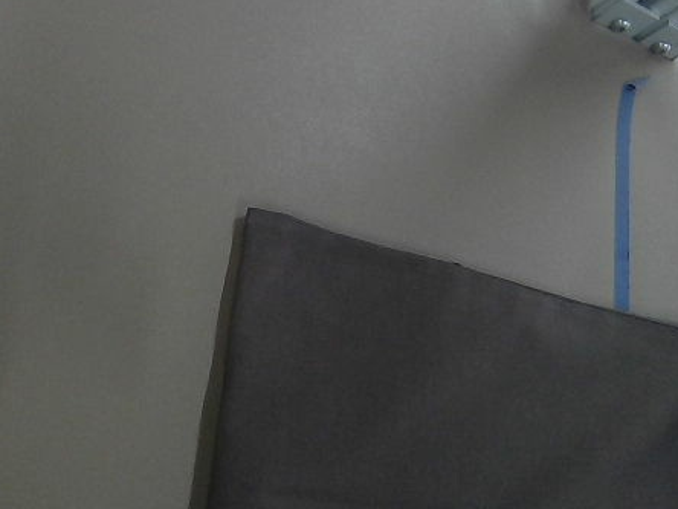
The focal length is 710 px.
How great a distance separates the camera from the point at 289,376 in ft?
0.903

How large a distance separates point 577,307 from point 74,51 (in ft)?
0.848

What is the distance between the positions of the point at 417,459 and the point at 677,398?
0.160 metres

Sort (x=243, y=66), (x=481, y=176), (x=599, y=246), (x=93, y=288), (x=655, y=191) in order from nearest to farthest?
1. (x=93, y=288)
2. (x=243, y=66)
3. (x=481, y=176)
4. (x=599, y=246)
5. (x=655, y=191)

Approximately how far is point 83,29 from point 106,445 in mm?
160

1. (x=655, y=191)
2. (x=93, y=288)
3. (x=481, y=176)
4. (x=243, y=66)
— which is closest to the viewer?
(x=93, y=288)

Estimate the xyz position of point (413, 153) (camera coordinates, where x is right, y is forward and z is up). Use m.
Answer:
(0.034, 0.335, 0.047)

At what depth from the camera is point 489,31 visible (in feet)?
1.246

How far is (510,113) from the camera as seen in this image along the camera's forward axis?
372 mm

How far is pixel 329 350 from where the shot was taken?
0.939ft

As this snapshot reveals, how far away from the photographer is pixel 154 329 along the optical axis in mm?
257

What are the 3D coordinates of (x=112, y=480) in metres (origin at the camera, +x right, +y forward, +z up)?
(-0.077, 0.238, -0.077)

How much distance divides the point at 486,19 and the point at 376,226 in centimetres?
14.3

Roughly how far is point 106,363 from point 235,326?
5.1 centimetres

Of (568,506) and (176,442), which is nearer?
(176,442)

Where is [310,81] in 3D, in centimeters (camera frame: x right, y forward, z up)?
(-1.3, 31.8, 7.8)

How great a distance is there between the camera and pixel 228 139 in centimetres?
29.2

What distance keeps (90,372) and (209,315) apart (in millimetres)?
49

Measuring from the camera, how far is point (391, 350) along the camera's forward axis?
0.300 metres

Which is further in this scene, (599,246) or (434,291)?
(599,246)

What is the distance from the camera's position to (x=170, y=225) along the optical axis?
270 mm

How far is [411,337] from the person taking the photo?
1.008 ft

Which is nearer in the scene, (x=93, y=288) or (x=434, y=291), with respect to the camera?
(x=93, y=288)
